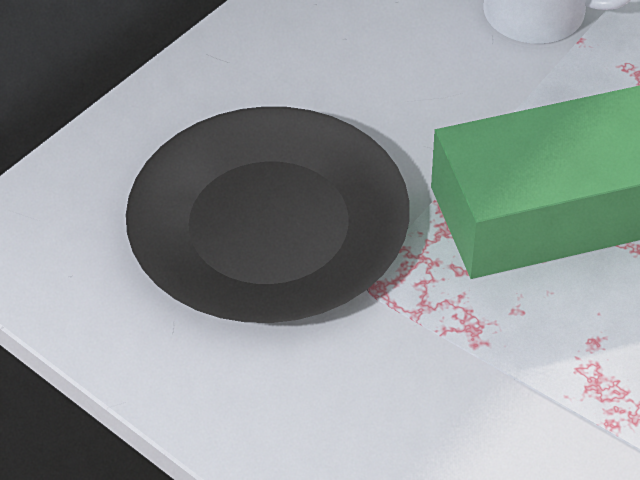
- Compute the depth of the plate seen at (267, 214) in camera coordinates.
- roughly 103.0 cm
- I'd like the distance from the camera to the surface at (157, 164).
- roughly 104.5 cm
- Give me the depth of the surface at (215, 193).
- roughly 104.3 cm
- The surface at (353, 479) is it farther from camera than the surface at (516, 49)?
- nope
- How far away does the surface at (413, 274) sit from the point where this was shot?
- roughly 100.0 cm
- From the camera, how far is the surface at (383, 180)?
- roughly 103.4 cm
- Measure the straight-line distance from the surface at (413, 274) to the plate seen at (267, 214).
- roughly 11.1 cm
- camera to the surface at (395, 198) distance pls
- roughly 102.2 cm
